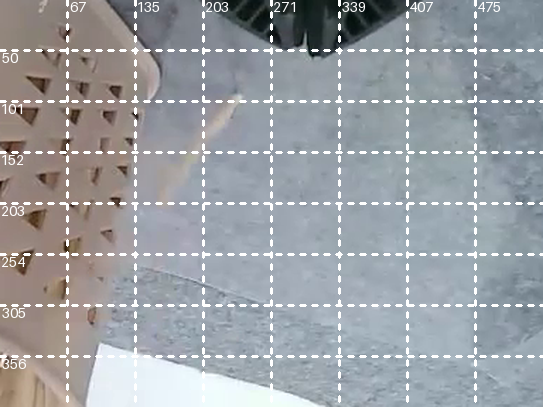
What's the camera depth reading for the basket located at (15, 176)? 0.176 meters.
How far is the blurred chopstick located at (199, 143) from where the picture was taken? 0.318 meters.
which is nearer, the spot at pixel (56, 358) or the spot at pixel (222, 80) The spot at pixel (56, 358).
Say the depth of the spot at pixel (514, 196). 0.333 meters.
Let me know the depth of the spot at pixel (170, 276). 0.405 meters.
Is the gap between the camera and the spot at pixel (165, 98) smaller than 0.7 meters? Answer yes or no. Yes.
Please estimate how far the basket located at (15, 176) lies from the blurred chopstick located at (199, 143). 0.148 meters.
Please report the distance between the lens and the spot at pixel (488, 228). 0.354 meters.
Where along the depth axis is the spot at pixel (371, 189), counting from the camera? 0.338 meters.
